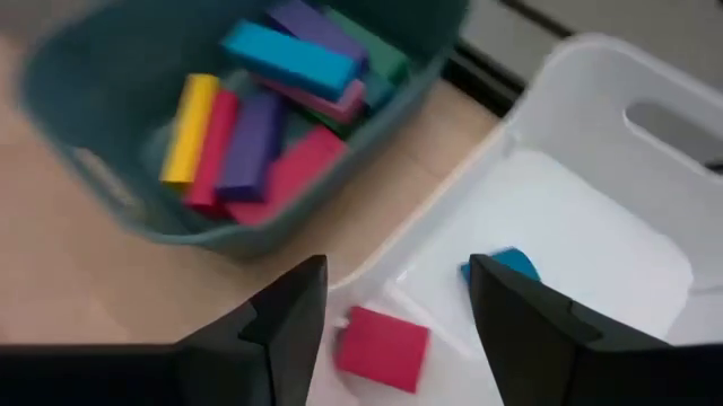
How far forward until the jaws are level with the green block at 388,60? 6.3 inches.
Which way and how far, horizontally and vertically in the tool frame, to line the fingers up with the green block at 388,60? Right: 0.2 inches and up: 2.4 inches.
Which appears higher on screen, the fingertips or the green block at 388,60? The green block at 388,60.
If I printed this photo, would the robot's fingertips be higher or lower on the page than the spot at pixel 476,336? Higher.
